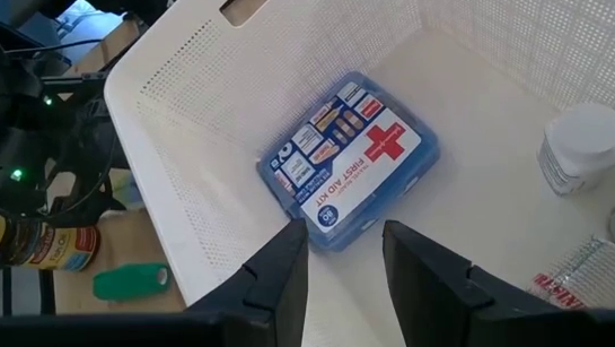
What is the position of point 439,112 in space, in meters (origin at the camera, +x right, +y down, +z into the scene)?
(0.136, -0.063, 0.374)

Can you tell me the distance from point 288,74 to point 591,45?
0.804 feet

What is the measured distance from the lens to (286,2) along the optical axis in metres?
0.311

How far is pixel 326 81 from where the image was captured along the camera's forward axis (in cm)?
39.6

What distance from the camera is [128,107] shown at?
10.83 inches

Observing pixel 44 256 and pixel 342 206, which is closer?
pixel 342 206

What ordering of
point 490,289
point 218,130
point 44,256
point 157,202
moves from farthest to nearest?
point 44,256 → point 218,130 → point 157,202 → point 490,289

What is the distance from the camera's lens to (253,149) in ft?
1.328

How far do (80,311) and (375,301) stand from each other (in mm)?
439

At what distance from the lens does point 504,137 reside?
0.339 meters

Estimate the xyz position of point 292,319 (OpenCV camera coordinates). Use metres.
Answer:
(-0.003, 0.031, 0.078)

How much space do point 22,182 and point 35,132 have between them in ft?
0.187

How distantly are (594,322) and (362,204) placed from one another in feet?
1.001

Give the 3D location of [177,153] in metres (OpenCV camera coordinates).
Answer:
(-0.099, -0.016, 0.283)

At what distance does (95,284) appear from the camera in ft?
1.562

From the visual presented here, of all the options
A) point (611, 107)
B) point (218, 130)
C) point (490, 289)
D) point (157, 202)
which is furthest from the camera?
point (218, 130)

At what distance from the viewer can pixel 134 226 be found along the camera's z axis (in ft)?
1.763

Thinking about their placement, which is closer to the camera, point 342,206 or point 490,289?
point 490,289

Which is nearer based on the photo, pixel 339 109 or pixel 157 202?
pixel 157 202

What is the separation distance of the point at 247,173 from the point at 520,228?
26.6 cm

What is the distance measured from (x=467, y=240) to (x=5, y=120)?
43.8 cm

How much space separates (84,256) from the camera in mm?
538

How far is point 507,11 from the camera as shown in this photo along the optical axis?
0.961 feet
